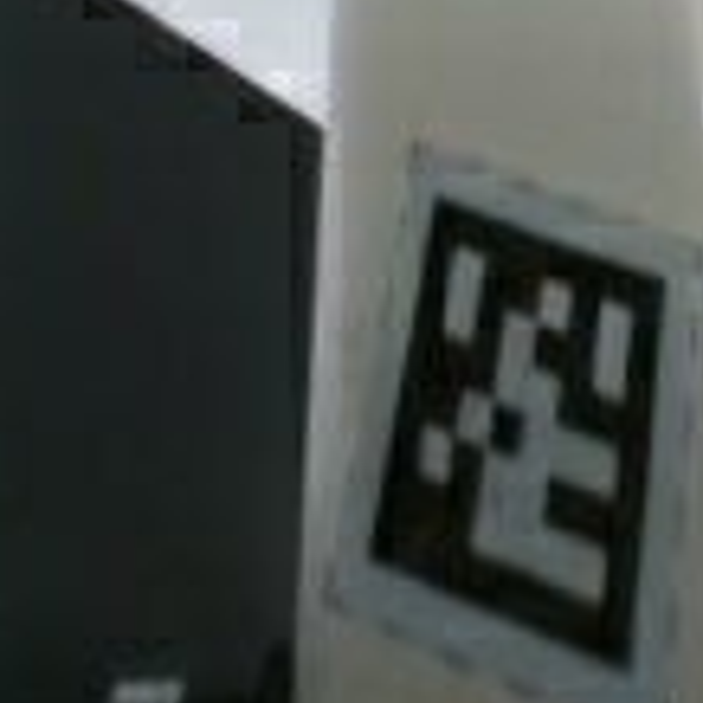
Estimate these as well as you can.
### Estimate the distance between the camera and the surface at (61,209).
234 mm.

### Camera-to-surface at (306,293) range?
232 mm.

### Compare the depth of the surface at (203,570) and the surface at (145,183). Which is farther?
The surface at (203,570).

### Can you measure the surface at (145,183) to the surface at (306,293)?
37 mm.

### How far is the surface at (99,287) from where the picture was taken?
245 mm.

